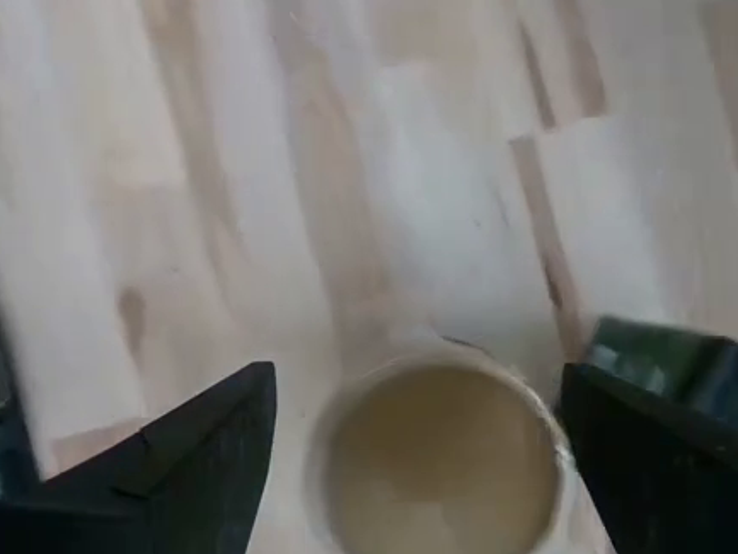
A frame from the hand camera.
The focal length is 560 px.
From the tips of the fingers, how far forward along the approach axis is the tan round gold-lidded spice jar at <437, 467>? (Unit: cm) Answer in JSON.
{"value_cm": 0.6}

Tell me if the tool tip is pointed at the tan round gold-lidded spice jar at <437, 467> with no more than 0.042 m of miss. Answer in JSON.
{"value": true}

